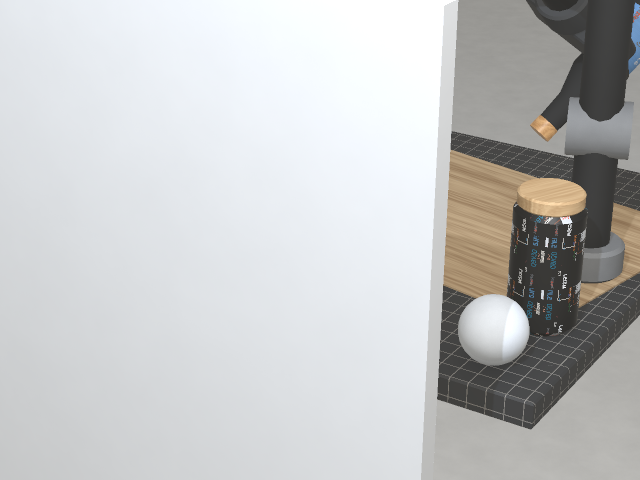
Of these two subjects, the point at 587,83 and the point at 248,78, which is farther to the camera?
the point at 587,83

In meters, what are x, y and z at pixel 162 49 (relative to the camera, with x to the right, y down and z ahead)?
(-0.118, -0.143, 1.096)

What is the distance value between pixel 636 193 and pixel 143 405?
0.767 metres

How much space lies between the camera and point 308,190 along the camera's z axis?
1068 millimetres

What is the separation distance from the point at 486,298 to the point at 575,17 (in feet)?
1.357

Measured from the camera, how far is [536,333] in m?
1.422

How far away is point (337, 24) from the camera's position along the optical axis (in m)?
1.003

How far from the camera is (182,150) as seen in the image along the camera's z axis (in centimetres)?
112.0

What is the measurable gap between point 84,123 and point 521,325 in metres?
0.449

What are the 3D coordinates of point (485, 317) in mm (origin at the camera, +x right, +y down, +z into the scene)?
(152, 71, 1343)

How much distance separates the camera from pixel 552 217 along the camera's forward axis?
4.506ft

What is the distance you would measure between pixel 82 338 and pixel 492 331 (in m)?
0.371

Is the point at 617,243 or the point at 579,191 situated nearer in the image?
the point at 579,191

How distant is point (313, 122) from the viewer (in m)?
1.044

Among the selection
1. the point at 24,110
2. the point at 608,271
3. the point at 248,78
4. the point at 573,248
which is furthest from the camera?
the point at 608,271

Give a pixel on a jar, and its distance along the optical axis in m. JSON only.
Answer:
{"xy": [548, 253], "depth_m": 1.384}

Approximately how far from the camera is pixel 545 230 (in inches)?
54.13

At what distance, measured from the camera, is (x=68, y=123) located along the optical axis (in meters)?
1.176
